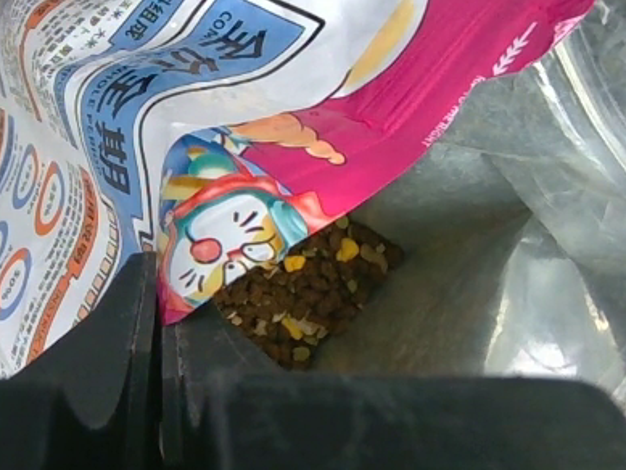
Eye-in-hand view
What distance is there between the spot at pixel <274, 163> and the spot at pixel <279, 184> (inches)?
0.2 inches
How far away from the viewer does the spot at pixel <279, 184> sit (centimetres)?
12.8 centimetres
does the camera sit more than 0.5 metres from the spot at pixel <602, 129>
no
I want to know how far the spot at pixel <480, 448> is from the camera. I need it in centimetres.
3.5 centimetres
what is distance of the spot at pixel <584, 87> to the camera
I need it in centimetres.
19.4 centimetres
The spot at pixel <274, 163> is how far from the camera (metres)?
0.131 metres
